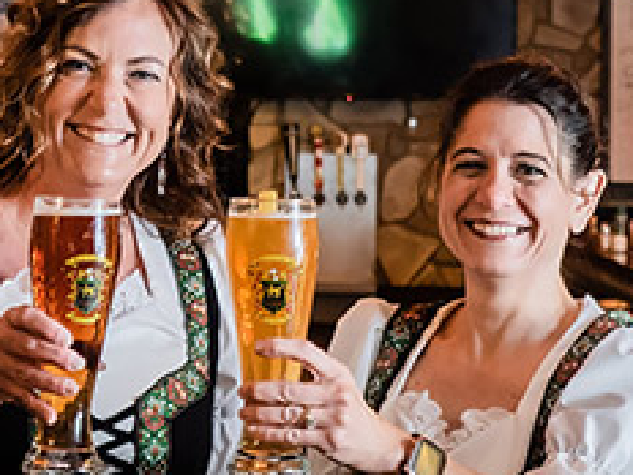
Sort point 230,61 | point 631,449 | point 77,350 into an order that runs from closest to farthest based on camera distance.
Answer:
point 77,350 → point 631,449 → point 230,61

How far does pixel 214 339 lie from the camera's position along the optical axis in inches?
88.5

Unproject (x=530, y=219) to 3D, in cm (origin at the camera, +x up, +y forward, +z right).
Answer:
(2, 222, 26)

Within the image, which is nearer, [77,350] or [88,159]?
[77,350]

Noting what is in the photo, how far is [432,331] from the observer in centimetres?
233

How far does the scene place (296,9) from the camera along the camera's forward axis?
967 cm

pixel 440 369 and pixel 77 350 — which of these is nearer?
pixel 77 350

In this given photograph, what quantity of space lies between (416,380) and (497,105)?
0.36 m

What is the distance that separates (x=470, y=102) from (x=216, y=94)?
0.33 metres

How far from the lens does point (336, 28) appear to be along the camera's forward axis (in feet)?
31.7

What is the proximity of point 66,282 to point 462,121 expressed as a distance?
2.73 feet

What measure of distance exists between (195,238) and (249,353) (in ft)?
2.12

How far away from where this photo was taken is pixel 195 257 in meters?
2.29

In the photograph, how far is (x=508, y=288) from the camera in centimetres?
224

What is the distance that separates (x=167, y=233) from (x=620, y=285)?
541 cm

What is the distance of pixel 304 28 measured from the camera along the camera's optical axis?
31.7ft

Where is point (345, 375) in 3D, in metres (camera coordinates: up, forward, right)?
(-0.13, 1.67, 0.03)

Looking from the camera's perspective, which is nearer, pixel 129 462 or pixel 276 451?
pixel 276 451

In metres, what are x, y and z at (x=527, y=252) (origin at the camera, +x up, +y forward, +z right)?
(-0.02, 2.22, 0.26)

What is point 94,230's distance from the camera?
5.18 feet

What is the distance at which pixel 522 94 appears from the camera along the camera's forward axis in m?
2.25

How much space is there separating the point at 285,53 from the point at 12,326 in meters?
8.15

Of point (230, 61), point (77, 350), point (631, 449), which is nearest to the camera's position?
point (77, 350)
